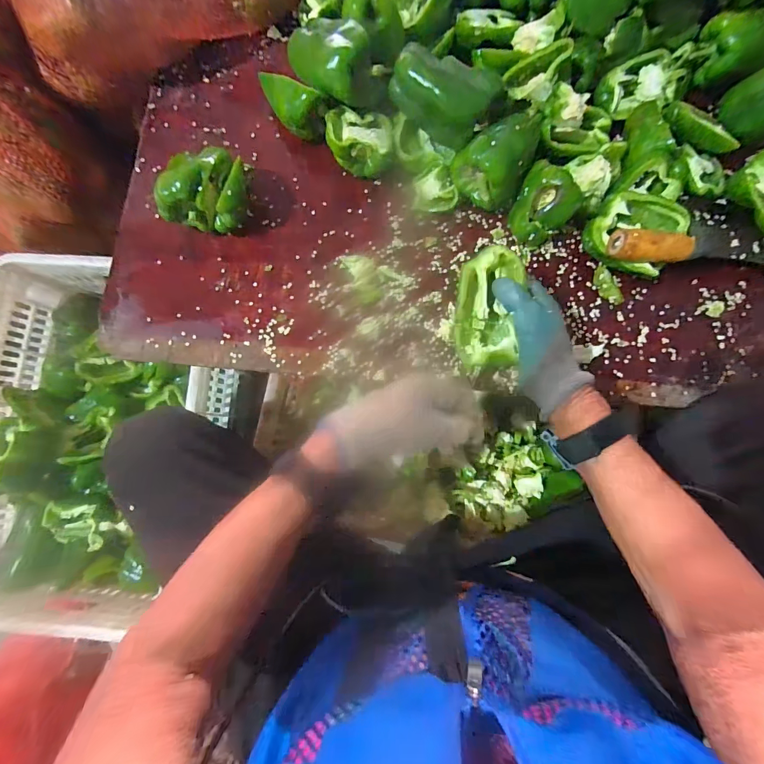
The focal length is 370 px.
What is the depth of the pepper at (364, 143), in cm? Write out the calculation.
Opposite edges: (355, 111), (355, 177)
True span ≈ 8.1 cm
Span in pixels = 177 - 111 = 66 px
Distance from the camera = focal length × true span / span in pixels = 370 × 8.1 / 66 = 45.4 cm
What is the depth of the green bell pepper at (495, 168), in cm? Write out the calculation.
Opposite edges: (527, 111), (478, 208)
True span ≈ 12.5 cm
Span in pixels = √((527 - 478)² + (208 - 111)²) = 109 px
Distance from the camera = focal length × true span / span in pixels = 370 × 12.5 / 109 = 42.4 cm
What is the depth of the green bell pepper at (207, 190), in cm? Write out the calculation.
Opposite edges: (152, 190), (249, 190)
True span ≈ 11.5 cm
Span in pixels = 249 - 152 = 97 px
Distance from the camera = focal length × true span / span in pixels = 370 × 11.5 / 97 = 43.9 cm
